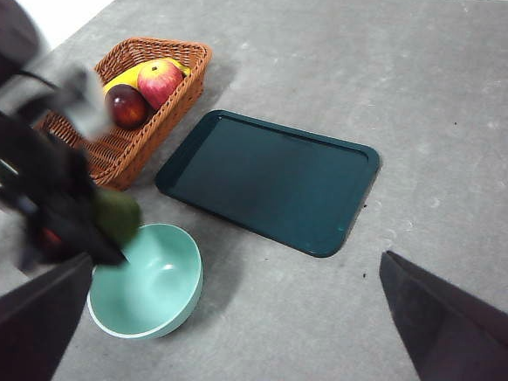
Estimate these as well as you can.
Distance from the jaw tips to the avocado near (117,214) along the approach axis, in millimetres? Along the tool axis, the avocado near (117,214) sits beyond the tool tip by 203 mm.
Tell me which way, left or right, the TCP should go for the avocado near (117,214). To line up with the avocado near (117,214), the gripper must shift left.
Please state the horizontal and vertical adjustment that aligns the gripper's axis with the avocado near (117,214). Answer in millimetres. Aligning the claw with the avocado near (117,214) in the tool frame takes 104 mm left and 89 mm down.
